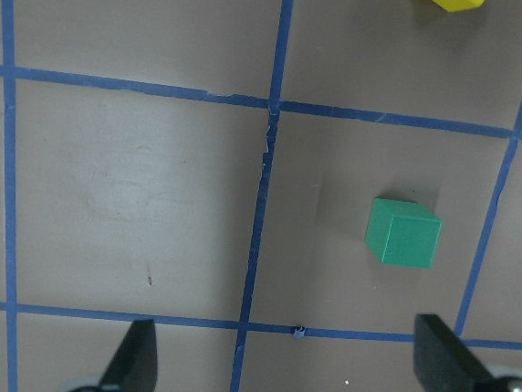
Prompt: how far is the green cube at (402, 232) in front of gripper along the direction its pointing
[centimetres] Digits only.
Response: 22.4

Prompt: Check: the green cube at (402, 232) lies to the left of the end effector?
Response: No.

